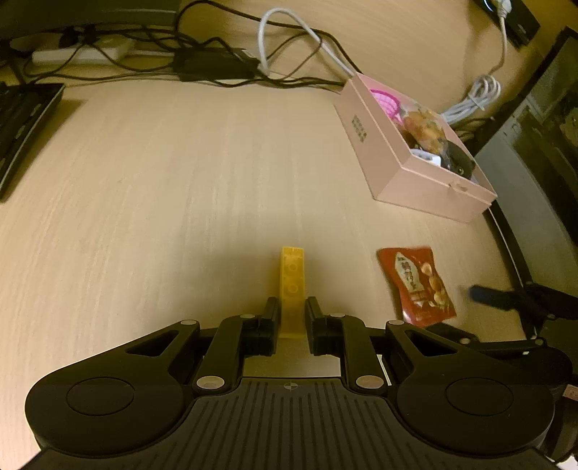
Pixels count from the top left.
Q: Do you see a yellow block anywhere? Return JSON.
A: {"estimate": true}
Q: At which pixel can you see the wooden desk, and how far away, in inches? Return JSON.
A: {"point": [173, 187], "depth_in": 7.8}
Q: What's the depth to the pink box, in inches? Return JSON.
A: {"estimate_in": 9.8}
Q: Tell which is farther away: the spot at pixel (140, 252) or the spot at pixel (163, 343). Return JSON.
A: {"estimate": "spot at pixel (140, 252)"}
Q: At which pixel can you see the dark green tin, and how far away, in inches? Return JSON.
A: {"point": null, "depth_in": null}
